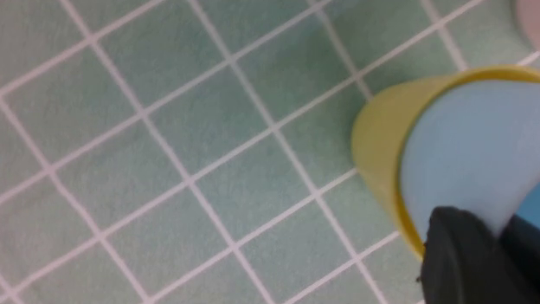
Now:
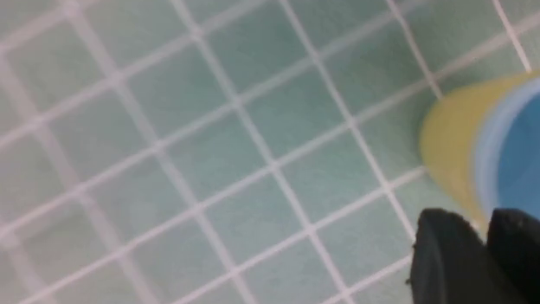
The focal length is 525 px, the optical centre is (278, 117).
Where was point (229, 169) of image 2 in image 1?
[139, 188]
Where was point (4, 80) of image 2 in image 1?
out of view
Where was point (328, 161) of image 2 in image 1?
[251, 171]
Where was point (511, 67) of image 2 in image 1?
[440, 62]
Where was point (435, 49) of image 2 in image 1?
[361, 44]
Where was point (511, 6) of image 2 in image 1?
out of view
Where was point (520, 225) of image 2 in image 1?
on the gripper
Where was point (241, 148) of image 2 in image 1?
[150, 163]
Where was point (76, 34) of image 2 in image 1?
out of view
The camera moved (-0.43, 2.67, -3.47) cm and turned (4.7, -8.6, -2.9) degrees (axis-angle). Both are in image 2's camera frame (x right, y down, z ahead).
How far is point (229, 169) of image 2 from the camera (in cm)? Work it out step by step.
Match in image 1: (139, 188)
Lens distortion: small
Without the rotation = (139, 188) rotated by (-4.7, 8.6, 2.9) degrees = (215, 225)
Shift in y = 225 − 169 = 56 px
Pixels from centre = 225 − 117 = 108 px
Depth = (focal length × move down − pixels from centre × move ahead) / shift = (525 × 2.67 − 108 × (-3.47)) / 56 = (1401.75 − (-374.76)) / 56 = 1776.51 / 56 = 31.7 cm
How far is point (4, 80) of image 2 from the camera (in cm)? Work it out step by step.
Match in image 1: out of view, so can't triangulate
Estimated depth ≈ 32.9 cm
